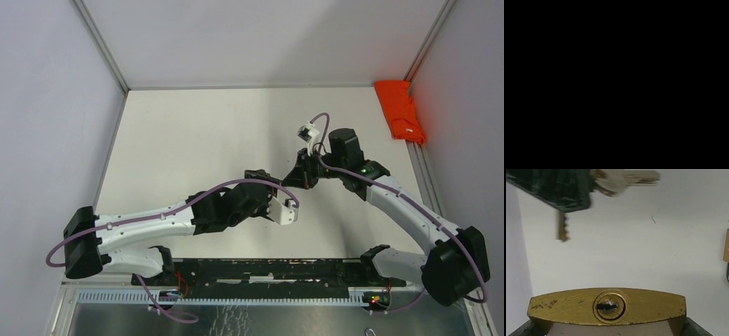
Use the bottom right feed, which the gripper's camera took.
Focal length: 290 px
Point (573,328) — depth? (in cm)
~12.2 centimetres
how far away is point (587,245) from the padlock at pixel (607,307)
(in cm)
~36.0 centimetres
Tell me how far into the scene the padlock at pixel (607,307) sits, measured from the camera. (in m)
~0.120 metres
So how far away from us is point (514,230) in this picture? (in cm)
~67.8 centimetres
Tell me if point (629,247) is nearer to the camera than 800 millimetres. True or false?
True
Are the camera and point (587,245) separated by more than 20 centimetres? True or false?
True
